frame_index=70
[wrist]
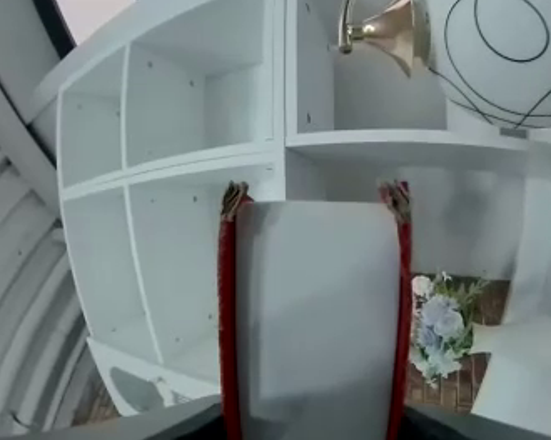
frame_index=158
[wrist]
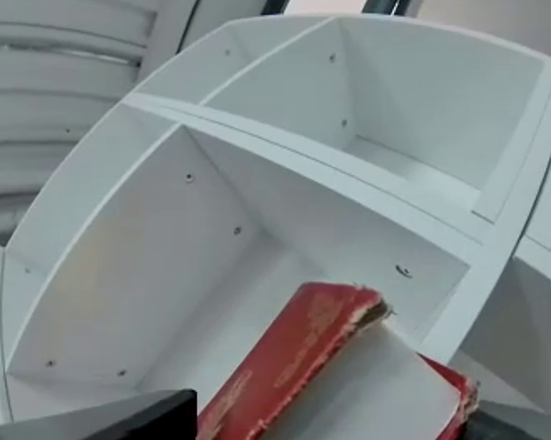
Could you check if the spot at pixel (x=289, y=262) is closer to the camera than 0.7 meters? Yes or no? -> yes
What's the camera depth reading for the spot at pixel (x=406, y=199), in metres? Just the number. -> 0.141
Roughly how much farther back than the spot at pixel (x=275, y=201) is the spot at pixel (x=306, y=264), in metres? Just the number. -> 0.138
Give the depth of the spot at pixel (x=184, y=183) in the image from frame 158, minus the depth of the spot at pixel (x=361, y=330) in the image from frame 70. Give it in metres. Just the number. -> 0.274
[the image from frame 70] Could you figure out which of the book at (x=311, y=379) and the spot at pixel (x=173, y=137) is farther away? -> spot at pixel (x=173, y=137)
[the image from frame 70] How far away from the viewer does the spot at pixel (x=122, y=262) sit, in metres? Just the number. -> 0.776
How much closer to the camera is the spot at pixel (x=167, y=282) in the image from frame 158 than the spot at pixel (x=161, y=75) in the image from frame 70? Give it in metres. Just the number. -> 0.177
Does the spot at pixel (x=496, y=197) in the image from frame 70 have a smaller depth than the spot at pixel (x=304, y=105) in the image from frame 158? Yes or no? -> no
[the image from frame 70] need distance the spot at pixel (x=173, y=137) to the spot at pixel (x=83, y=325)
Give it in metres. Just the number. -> 1.257
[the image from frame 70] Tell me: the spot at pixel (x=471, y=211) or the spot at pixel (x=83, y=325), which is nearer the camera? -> spot at pixel (x=471, y=211)
